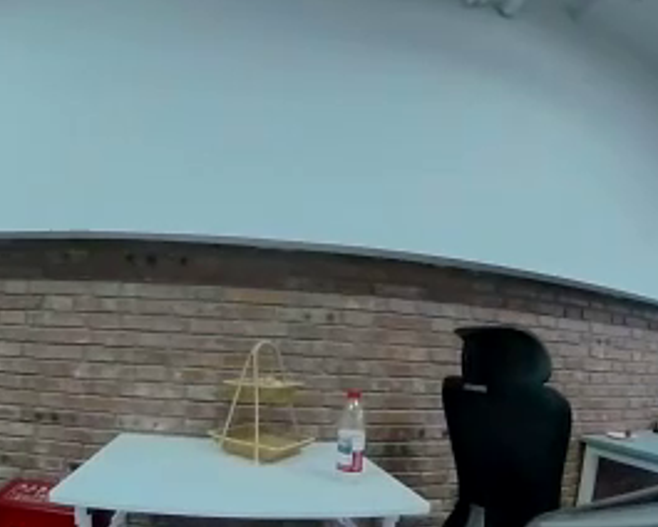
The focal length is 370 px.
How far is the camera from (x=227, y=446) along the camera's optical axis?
957 mm

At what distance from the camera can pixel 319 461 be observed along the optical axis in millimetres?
981

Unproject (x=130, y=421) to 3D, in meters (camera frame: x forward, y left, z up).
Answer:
(1.063, 0.659, -0.523)

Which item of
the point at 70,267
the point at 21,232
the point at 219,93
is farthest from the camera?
the point at 219,93

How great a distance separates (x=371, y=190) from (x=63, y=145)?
3.531ft

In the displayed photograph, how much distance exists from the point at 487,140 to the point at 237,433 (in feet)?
4.833

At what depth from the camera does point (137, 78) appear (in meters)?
1.219

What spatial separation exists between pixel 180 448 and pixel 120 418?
0.287 meters

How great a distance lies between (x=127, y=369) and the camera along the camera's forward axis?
1105mm

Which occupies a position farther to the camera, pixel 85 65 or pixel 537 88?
pixel 537 88

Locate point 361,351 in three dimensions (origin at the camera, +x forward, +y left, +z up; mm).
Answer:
(1351, -123, -313)

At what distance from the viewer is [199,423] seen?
112.9 cm

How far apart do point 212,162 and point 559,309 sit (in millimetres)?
1576

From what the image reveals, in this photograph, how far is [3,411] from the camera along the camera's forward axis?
0.930 m

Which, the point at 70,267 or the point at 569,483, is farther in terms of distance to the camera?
the point at 569,483

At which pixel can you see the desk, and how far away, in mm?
[237,478], 760 mm

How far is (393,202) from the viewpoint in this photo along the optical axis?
4.488ft

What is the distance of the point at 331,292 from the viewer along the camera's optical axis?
137.0cm
